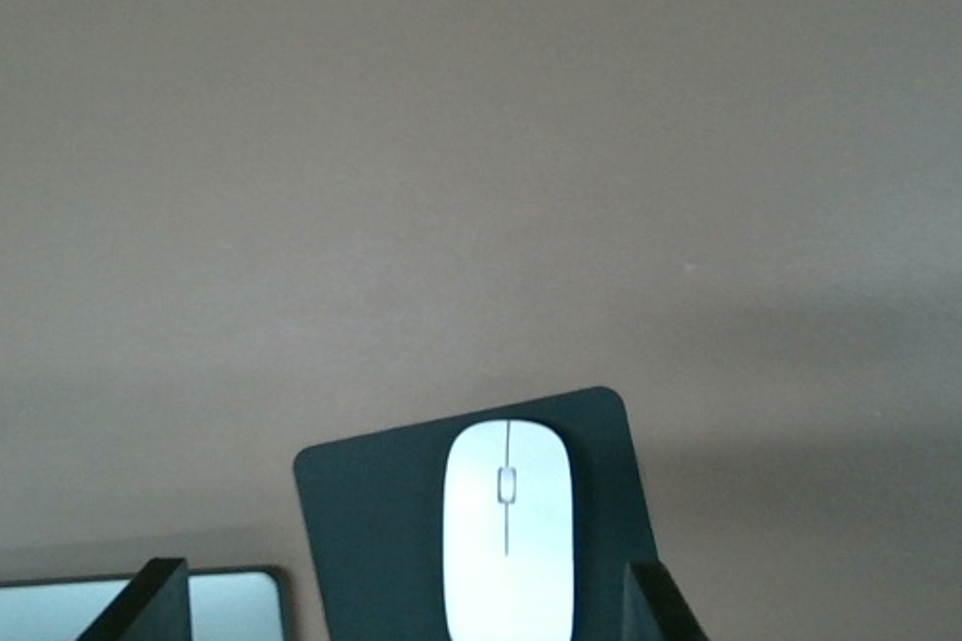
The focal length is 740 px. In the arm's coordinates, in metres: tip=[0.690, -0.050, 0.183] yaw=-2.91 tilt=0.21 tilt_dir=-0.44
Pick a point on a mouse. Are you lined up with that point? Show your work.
Mouse: at (509, 508)
Going straight down, the gripper lands at: (494, 477)
Gap right in the picture ≈ 0.006 m
Gap up in the picture ≈ -0.014 m
Picture right, in the arm's axes = (cos(yaw), sin(yaw)) = (cos(-2.91), sin(-2.91)) = (-0.973, -0.230)
Picture up, in the arm's axes = (-sin(yaw), cos(yaw)) = (0.230, -0.973)
Move = gap right × picture right + gap up × picture up = 0.006 × (-0.973, -0.230) + (-0.014) × (0.230, -0.973) = (-0.009, 0.012) m
New position = tip + move = (0.690, -0.050) + (-0.009, 0.012) = (0.681, -0.038) m
Length of the move = √((-0.009)² + 0.012²) = 0.015 m
Lined up (within 0.02 m)? 0.015 < 0.02, so yes
